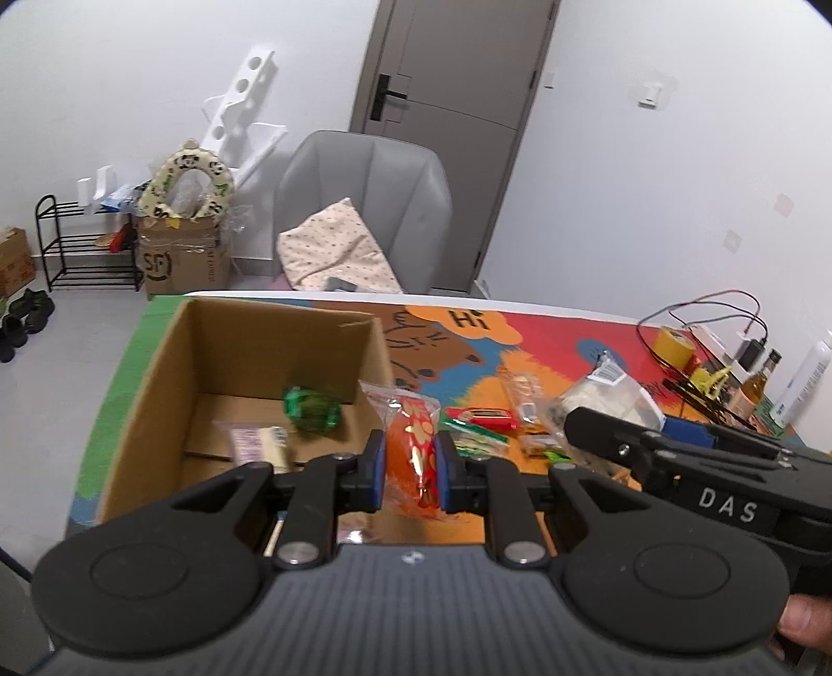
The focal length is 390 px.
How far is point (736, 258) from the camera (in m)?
0.722
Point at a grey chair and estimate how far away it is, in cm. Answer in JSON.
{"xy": [363, 207], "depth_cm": 100.1}
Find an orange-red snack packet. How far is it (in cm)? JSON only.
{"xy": [413, 446], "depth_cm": 13.9}
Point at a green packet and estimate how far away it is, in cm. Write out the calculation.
Position in the image: (311, 410)
Edge pixels: (310, 433), (313, 389)
Size in pixels = sqrt((313 - 310)^2 + (433 - 389)^2) = 44 px
Physical size: about 3.5 cm
Depth = focal length * physical size / size in pixels = 390 * 3.5 / 44 = 31.0 cm
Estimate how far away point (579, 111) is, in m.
1.298
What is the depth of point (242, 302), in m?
0.269
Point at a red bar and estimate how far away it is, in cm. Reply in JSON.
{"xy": [480, 416], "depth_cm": 35.2}
